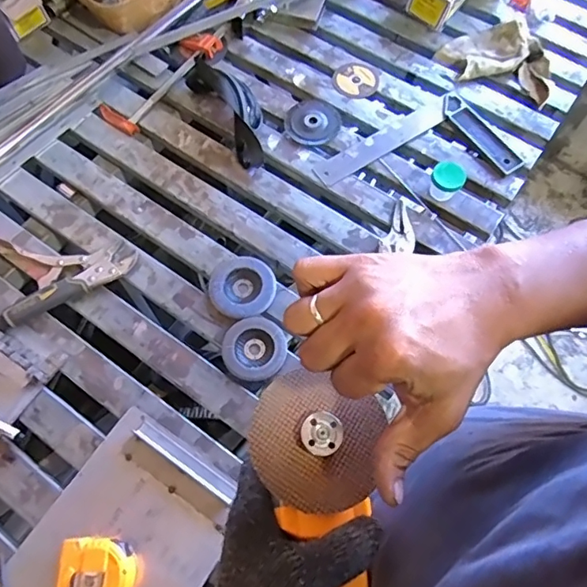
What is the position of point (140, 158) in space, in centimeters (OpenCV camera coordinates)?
(-25.2, -22.2, 82.3)

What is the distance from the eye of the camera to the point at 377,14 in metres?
0.958

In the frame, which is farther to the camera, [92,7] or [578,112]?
[578,112]

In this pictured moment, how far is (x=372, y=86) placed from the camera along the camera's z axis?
89.2 centimetres

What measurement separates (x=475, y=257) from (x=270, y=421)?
179 millimetres

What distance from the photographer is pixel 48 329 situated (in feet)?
2.318

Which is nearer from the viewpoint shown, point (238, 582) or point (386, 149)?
point (238, 582)

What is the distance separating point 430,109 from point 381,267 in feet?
2.153

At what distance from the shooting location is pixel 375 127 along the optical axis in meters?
0.856

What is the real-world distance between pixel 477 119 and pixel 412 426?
0.714 metres

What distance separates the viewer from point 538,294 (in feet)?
1.011

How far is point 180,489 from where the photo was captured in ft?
2.060

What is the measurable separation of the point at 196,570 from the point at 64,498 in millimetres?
181

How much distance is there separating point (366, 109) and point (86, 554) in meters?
0.769

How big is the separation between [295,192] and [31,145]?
1.442 feet

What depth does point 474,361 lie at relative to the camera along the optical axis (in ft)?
0.986

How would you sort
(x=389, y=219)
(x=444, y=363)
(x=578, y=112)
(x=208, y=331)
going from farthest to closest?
1. (x=578, y=112)
2. (x=389, y=219)
3. (x=208, y=331)
4. (x=444, y=363)

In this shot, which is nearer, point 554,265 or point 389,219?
point 554,265

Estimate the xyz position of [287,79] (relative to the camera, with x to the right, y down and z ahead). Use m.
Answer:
(-0.010, -0.386, 0.898)

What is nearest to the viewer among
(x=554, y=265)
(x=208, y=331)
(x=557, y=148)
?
(x=554, y=265)

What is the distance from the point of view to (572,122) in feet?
5.455

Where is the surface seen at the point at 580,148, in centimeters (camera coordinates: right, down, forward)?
(100.7, -51.1, 175.6)

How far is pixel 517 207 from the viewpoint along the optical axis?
5.787 feet
